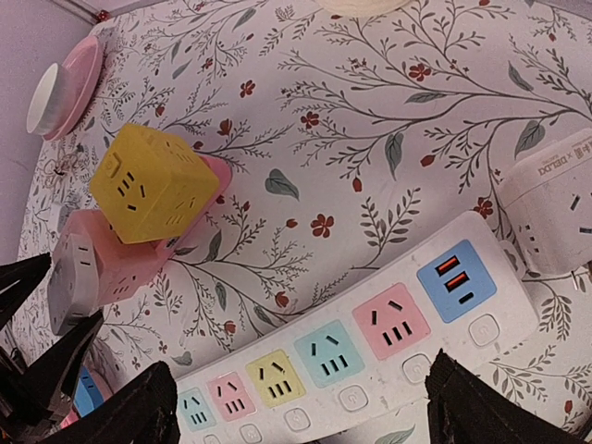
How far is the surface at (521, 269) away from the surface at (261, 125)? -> The Euclidean distance from the surface at (521, 269) to the surface at (261, 125) measures 9 inches.
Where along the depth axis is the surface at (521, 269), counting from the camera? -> Looking through the camera, the surface at (521, 269) is about 6 inches away.
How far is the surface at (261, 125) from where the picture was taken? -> The distance from the camera to the surface at (261, 125) is 10 inches.
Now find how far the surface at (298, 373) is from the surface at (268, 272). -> The distance separating the surface at (268, 272) and the surface at (298, 373) is roughly 3 inches.
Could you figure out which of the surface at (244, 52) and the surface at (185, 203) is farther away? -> Measured from the camera, the farther of the surface at (244, 52) and the surface at (185, 203) is the surface at (244, 52).
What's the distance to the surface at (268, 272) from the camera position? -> The camera sees the surface at (268, 272) at a depth of 9 inches.
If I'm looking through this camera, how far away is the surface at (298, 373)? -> The depth of the surface at (298, 373) is 7 inches.
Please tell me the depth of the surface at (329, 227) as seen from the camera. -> The z-distance from the camera to the surface at (329, 227) is 8 inches.
